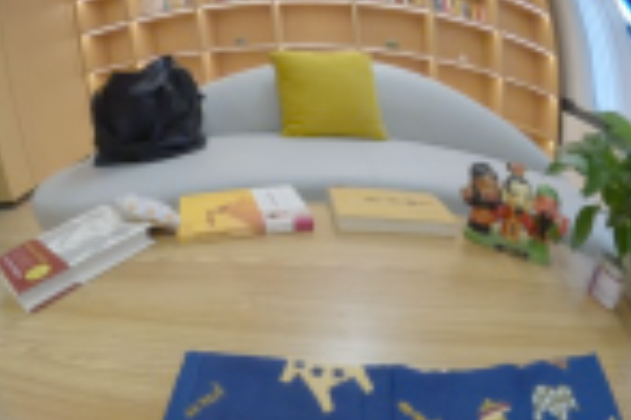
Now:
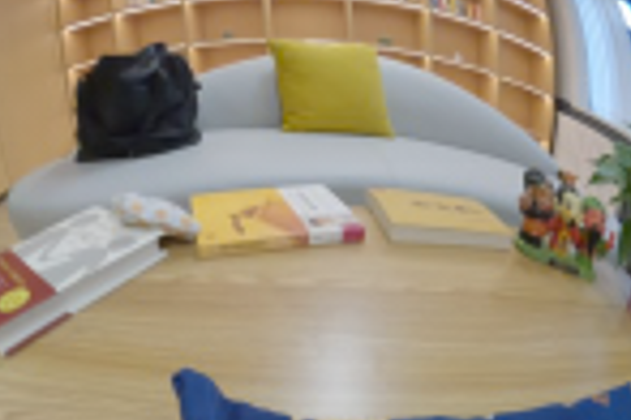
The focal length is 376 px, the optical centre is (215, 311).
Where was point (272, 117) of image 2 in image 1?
[274, 123]
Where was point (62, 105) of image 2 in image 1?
[83, 108]
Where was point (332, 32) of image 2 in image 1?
[341, 36]
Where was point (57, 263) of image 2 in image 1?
[71, 247]
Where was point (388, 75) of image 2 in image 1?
[382, 80]
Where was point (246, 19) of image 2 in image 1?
[257, 25]
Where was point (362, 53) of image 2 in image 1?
[356, 61]
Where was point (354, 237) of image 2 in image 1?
[304, 227]
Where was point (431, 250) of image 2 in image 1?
[373, 237]
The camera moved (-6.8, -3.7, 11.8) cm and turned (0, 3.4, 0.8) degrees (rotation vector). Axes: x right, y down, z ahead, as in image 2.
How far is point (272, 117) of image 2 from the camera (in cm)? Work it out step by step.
Same point in image 1: (274, 123)
Lens distortion: too large to triangulate
Depth by eye ≈ 121.4 cm
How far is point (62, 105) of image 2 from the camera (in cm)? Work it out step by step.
Same point in image 1: (83, 108)
Lens distortion: too large to triangulate
Depth by eye ≈ 240.8 cm
